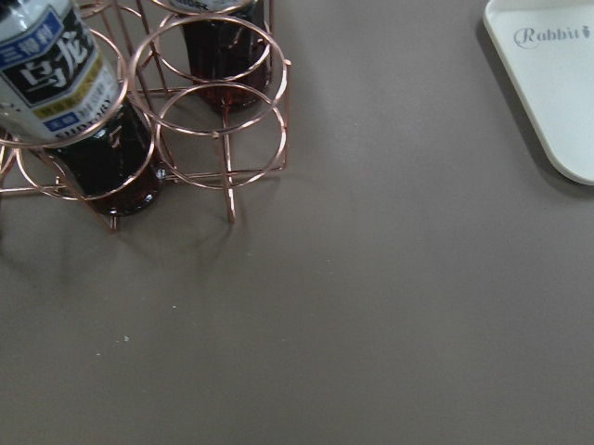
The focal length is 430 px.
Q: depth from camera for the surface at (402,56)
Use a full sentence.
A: The surface at (402,56) has a depth from the camera of 0.411 m.
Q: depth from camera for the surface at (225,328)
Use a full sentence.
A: The surface at (225,328) has a depth from the camera of 0.298 m.
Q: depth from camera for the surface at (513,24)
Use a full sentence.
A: The surface at (513,24) has a depth from the camera of 0.431 m.
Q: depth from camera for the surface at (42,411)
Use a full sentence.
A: The surface at (42,411) has a depth from the camera of 0.270 m.
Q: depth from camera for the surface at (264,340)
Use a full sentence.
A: The surface at (264,340) has a depth from the camera of 0.297 m.
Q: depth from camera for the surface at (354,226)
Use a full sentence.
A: The surface at (354,226) has a depth from the camera of 0.336 m.
